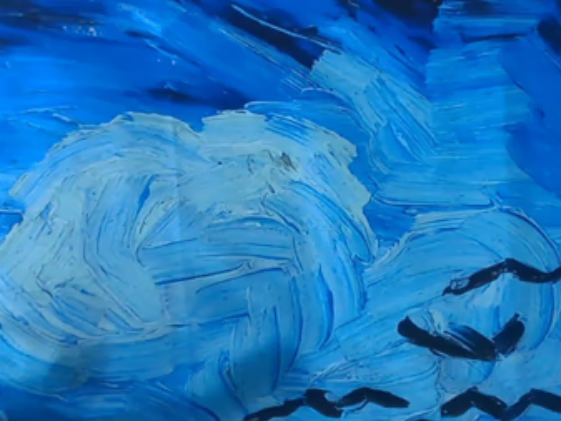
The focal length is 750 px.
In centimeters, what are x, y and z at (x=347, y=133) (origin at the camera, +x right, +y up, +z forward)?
(3.7, 4.3, 41.9)

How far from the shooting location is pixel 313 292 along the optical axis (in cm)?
42.0

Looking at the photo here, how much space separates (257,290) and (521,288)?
0.488ft

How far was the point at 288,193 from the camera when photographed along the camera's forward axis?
0.421 meters

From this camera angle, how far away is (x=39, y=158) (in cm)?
42.4

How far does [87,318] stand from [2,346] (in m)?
0.048

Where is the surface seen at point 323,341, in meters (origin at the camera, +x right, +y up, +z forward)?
(0.024, -0.074, 0.418)

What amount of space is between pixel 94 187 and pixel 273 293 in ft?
0.381

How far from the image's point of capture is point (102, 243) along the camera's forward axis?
1.387ft

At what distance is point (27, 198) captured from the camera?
424 mm

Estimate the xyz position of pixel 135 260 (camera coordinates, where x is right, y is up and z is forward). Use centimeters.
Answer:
(-8.1, -2.8, 42.2)

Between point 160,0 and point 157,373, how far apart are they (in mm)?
207

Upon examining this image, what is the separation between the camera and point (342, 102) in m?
0.421

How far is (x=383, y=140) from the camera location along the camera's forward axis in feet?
1.379

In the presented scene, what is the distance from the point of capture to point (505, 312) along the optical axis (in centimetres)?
41.7

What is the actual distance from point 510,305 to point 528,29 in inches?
6.13

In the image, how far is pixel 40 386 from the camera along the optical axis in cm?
42.1

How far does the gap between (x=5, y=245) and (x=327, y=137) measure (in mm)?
188
